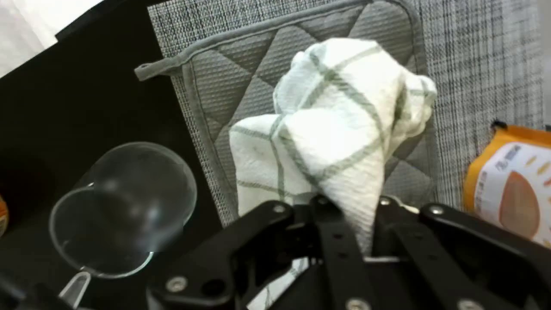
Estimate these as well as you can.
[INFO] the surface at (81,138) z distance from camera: 11.9 inches
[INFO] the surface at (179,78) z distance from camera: 11.2 inches
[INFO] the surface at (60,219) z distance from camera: 8.3 inches
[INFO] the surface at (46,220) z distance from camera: 13.0 inches
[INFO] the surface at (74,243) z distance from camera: 8.7 inches
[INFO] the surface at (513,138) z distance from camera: 11.6 inches
